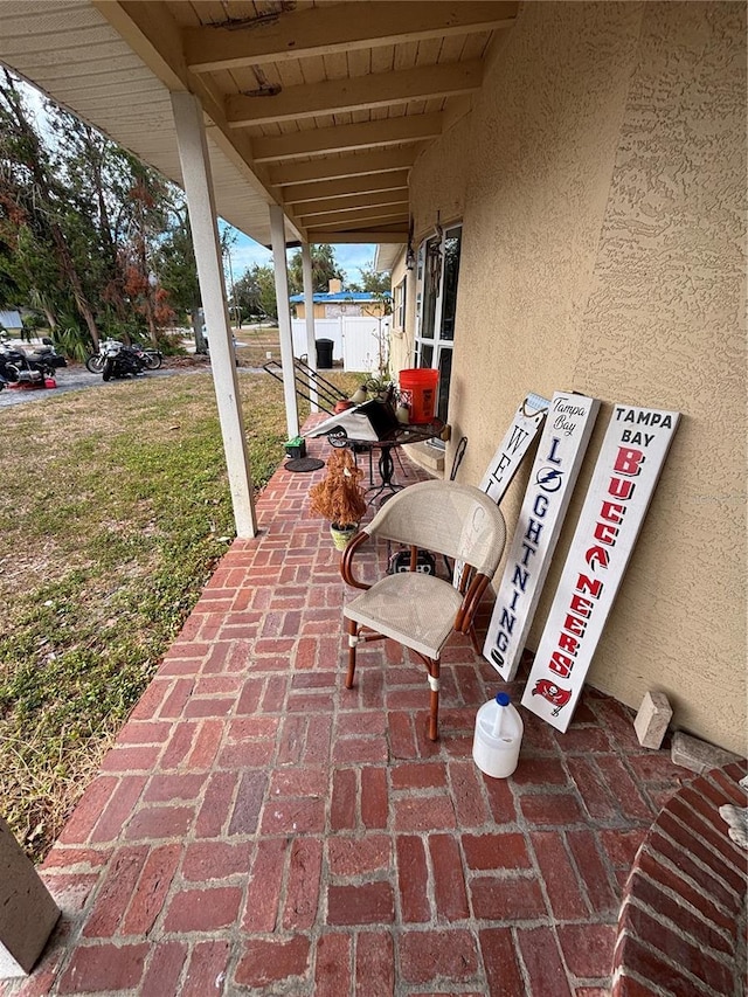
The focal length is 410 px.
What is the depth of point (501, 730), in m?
1.62
